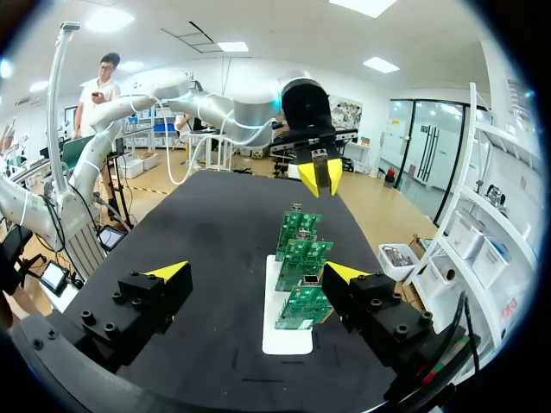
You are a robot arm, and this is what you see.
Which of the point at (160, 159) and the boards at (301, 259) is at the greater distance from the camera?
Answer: The point at (160, 159), by depth.
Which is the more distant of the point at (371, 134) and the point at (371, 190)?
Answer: The point at (371, 134) is further away.
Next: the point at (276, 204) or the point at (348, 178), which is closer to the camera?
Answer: That would be the point at (276, 204).
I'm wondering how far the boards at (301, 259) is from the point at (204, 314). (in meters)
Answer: That's roughly 0.19m.
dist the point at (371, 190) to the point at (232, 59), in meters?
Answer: The distance is about 4.44m.
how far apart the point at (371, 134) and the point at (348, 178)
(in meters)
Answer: It's about 1.70m.
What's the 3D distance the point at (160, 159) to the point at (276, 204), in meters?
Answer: The distance is about 3.87m.
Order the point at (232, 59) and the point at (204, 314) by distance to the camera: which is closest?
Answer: The point at (204, 314) is nearer the lens.
